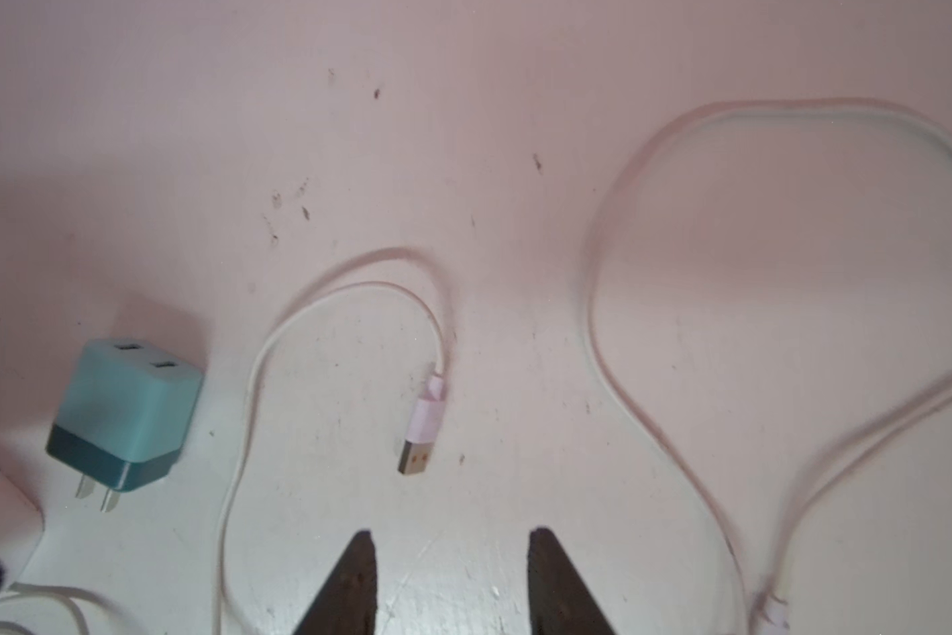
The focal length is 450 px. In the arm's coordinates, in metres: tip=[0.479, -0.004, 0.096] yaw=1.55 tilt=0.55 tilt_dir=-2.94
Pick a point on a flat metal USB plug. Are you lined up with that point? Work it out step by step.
Flat metal USB plug: pixel (420, 437)
Where the gripper would land: (487, 455)
Gap right in the picture: about -0.025 m
Gap up in the picture: about 0.007 m
Picture right, in the arm's axes = (cos(yaw), sin(yaw)) = (cos(1.55), sin(1.55)) = (0.021, 1.000)
Picture up, in the arm's axes = (-sin(yaw), cos(yaw)) = (-1.000, 0.021)
Move = gap right * picture right + gap up * picture up = -0.025 * (0.021, 1.000) + 0.007 * (-1.000, 0.021) = (-0.008, -0.025) m
New position = tip + move = (0.479, -0.004) + (-0.008, -0.025) = (0.471, -0.029) m
Distance to move = sqrt((-0.008)^2 + (-0.025)^2) = 0.026 m
Lined up (within 0.02 m)? 0.026 >= 0.02, so no
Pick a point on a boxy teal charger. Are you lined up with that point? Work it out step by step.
Boxy teal charger: pixel (123, 416)
Where the gripper would land: (487, 455)
Gap right in the picture: about -0.139 m
Gap up in the picture: about 0.013 m
Picture right, in the arm's axes = (cos(yaw), sin(yaw)) = (cos(1.55), sin(1.55)) = (0.021, 1.000)
Picture up, in the arm's axes = (-sin(yaw), cos(yaw)) = (-1.000, 0.021)
Move = gap right * picture right + gap up * picture up = -0.139 * (0.021, 1.000) + 0.013 * (-1.000, 0.021) = (-0.016, -0.139) m
New position = tip + move = (0.479, -0.004) + (-0.016, -0.139) = (0.463, -0.143) m
Distance to move = sqrt((-0.016)^2 + (-0.139)^2) = 0.140 m
Lined up (within 0.02 m)? 0.140 >= 0.02, so no
